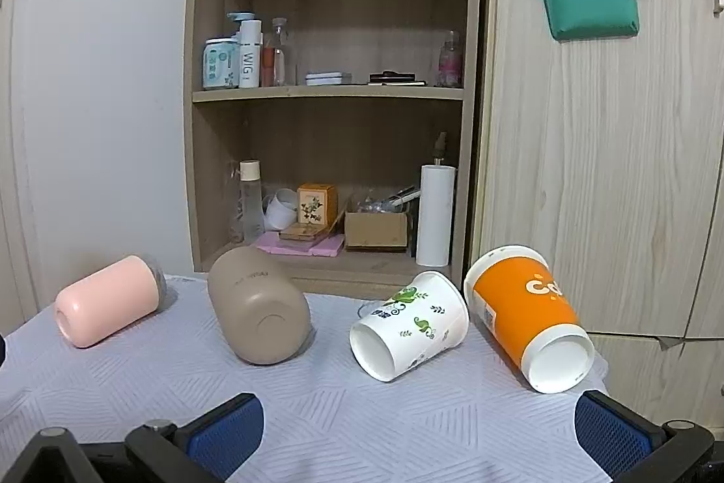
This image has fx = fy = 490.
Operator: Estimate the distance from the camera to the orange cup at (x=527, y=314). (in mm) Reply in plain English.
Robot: The camera is 386 mm from the orange cup at (x=527, y=314).
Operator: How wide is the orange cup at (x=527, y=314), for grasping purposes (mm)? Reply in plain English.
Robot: Somewhere near 70 mm.
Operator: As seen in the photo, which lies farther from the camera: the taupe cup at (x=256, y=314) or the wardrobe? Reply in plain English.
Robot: The wardrobe is further away.
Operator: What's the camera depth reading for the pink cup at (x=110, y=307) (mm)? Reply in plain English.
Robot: 391 mm.
